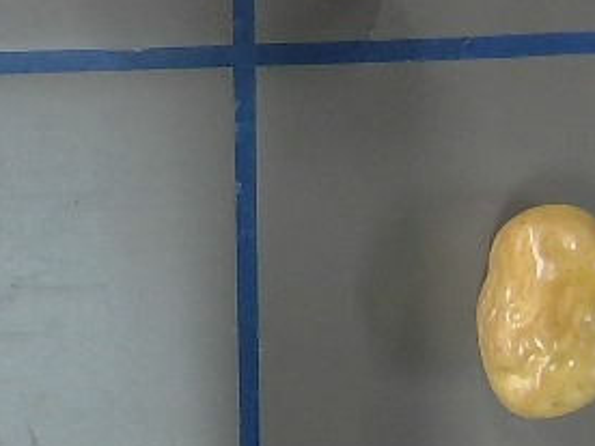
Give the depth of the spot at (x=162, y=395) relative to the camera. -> 0.475m.
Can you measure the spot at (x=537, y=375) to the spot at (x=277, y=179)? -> Looks like 0.141m.
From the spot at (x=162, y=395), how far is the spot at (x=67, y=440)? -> About 0.051m, straight-line.
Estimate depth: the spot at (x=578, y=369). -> Roughly 0.440m.
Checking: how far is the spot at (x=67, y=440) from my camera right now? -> I'd estimate 0.474m.
